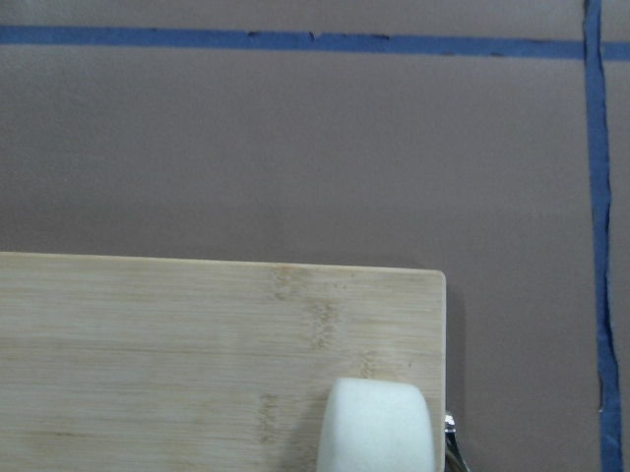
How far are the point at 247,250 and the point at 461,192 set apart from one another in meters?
0.103

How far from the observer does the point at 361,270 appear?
0.631ft

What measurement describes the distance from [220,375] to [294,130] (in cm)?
11.5

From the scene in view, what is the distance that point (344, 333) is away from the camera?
0.189 m

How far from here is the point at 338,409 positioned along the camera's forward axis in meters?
0.152

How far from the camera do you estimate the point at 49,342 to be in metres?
0.190

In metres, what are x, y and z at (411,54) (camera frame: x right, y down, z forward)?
(0.047, -0.089, 0.222)

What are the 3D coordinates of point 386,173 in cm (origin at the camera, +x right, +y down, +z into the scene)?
(3.3, -3.1, 21.5)

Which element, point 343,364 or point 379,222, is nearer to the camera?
point 343,364

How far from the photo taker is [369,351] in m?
0.188

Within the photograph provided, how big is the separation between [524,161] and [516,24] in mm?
69

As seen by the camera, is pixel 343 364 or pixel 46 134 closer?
pixel 343 364

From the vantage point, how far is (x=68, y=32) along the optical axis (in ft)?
0.734

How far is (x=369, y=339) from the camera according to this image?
0.617ft

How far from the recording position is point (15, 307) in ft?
0.629

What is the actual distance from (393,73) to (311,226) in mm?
85

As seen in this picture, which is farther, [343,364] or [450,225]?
[450,225]

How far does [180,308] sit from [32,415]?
0.074m

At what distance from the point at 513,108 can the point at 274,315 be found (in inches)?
5.86

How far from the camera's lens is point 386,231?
21.2 centimetres

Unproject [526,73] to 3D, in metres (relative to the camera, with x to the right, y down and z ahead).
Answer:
(0.102, -0.080, 0.221)
